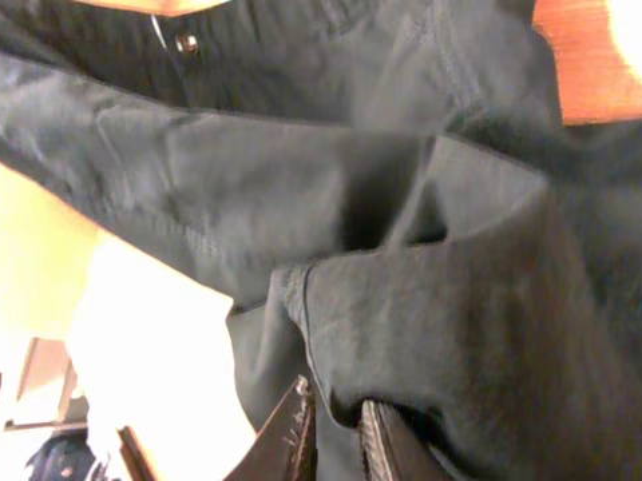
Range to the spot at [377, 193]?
8.2in.
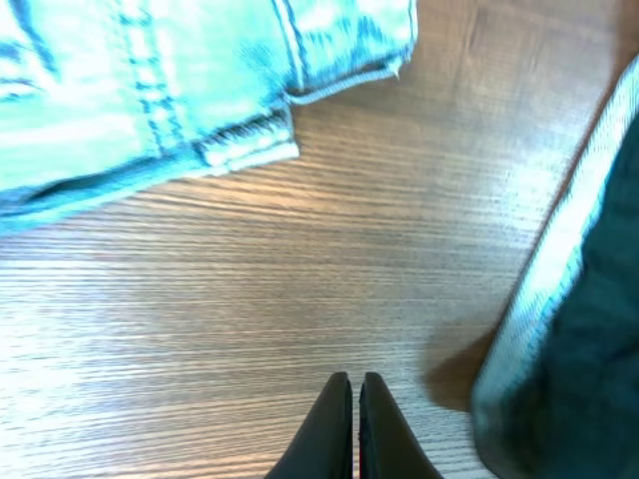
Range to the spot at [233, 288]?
7.2in.
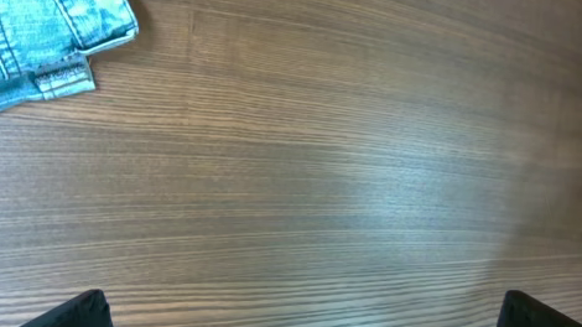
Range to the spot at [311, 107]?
14.5in.
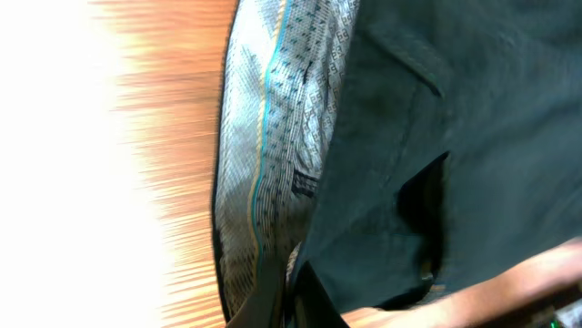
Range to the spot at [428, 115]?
8.4in.
